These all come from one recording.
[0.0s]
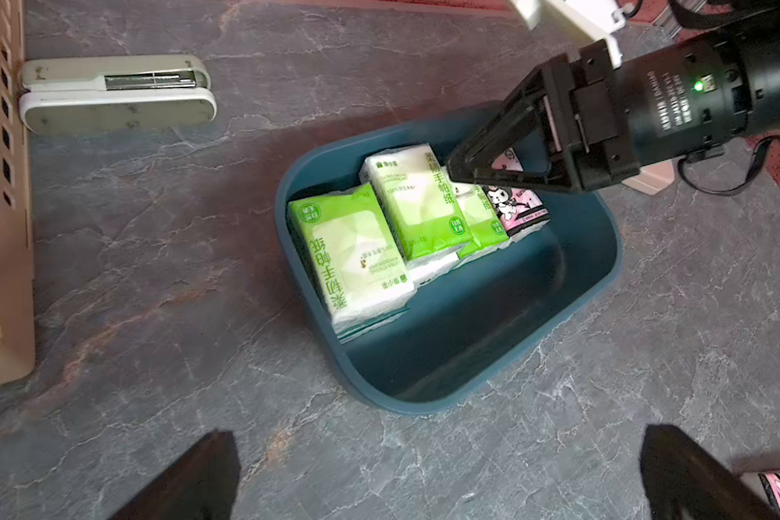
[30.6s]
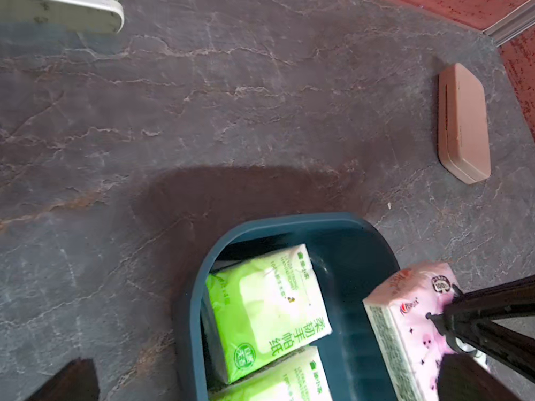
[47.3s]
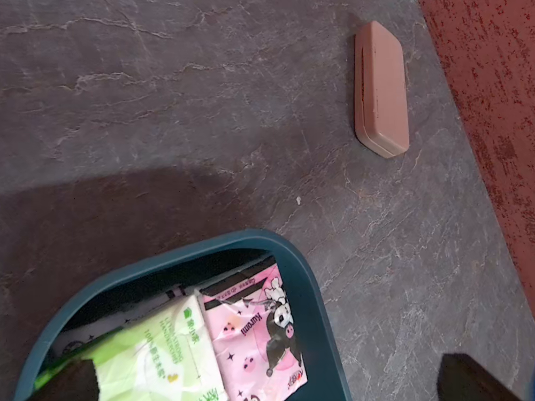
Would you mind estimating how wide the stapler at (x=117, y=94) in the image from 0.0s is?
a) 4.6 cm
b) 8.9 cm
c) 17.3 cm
a
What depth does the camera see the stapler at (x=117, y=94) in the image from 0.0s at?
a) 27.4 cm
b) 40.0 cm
a
